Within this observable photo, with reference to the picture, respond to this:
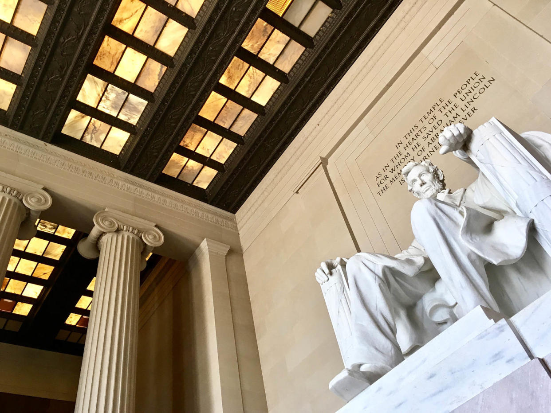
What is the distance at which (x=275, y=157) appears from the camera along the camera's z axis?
9.61 m

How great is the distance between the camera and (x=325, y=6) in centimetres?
780

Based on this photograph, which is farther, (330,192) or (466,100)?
(330,192)

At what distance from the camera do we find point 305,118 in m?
9.03

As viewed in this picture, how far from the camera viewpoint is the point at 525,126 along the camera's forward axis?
5301 millimetres

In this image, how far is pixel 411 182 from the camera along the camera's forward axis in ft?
13.6

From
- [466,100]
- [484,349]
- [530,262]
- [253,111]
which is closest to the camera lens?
[484,349]

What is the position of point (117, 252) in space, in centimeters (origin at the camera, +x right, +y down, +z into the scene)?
(-263, 77, 768)

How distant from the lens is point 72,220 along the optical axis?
8.27 m

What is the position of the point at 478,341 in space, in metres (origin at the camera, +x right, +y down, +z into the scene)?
(1.08, 0.72, 2.45)

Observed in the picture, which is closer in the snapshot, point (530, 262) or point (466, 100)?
point (530, 262)

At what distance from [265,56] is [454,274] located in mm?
6163

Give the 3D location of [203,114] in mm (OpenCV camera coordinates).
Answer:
(-1375, -1767, 8859)

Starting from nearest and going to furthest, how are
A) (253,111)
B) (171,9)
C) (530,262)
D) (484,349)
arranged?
(484,349)
(530,262)
(171,9)
(253,111)

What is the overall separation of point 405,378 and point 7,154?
7629 mm

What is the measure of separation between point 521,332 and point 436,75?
5.13 m

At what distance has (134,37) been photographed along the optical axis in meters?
7.64

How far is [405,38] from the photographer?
739 cm

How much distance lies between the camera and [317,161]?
8312 mm

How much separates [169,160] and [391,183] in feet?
15.6

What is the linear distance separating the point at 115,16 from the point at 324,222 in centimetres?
475

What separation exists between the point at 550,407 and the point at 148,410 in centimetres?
823

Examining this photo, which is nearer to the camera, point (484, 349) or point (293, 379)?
point (484, 349)
